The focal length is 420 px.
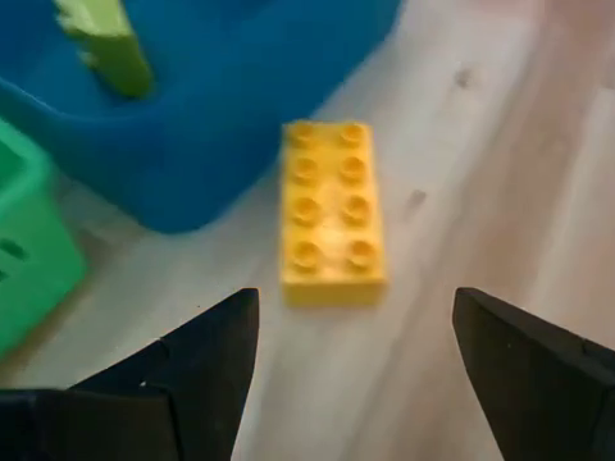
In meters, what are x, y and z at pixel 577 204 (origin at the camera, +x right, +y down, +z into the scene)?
(0.105, -0.010, 0.156)

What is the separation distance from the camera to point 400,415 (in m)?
0.12

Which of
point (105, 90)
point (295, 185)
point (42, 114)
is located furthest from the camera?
point (105, 90)

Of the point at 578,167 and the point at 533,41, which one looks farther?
the point at 533,41

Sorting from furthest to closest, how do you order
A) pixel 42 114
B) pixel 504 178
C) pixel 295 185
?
pixel 504 178 → pixel 295 185 → pixel 42 114

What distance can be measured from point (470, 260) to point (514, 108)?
8.4 cm

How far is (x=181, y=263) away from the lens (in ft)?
0.49

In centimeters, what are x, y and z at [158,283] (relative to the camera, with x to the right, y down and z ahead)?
(-5.1, 1.8, 14.4)

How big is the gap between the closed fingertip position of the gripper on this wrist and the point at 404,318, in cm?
3.3

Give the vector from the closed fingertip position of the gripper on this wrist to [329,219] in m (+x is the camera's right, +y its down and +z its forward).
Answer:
(-0.008, -0.024, 0.024)

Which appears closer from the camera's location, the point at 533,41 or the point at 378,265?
the point at 378,265

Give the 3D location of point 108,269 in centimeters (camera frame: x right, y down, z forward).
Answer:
(-7.0, 1.4, 14.8)

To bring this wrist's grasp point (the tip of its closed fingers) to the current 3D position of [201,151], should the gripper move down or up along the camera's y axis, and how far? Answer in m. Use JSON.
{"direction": "up", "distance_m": 0.043}

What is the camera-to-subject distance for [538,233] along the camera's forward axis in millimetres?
150

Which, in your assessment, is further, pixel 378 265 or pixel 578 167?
pixel 578 167

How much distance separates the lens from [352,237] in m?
0.13

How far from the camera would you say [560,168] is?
165mm

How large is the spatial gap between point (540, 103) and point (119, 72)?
0.18 meters

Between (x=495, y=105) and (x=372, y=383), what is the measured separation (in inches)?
5.36

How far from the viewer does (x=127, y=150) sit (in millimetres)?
104

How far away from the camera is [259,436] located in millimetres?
119

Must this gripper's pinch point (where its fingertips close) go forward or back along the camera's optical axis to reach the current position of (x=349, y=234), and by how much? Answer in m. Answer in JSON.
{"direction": "forward", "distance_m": 0.021}

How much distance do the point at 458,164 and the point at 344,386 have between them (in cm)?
10.0

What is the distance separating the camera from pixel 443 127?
178 millimetres

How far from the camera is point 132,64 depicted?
17.1 cm

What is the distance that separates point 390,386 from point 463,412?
0.89 inches

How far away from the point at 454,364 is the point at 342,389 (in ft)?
0.12
